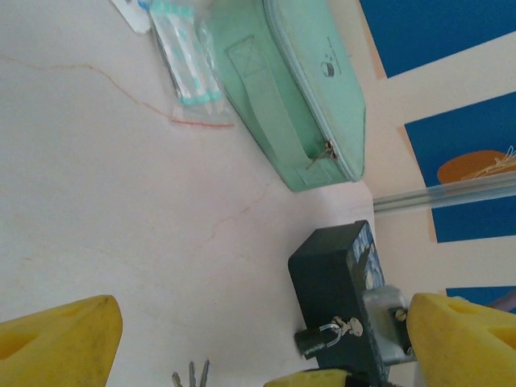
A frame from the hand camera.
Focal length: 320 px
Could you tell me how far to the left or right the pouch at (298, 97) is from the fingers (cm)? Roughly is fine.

4 cm to the right

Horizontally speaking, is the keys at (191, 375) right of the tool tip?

nope

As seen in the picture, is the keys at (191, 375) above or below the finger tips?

below

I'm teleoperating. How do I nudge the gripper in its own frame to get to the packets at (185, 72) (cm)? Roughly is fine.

7 cm to the left; 5 cm up; 23 cm forward

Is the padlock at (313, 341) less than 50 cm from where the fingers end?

yep

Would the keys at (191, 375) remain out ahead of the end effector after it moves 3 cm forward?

yep

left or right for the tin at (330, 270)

right

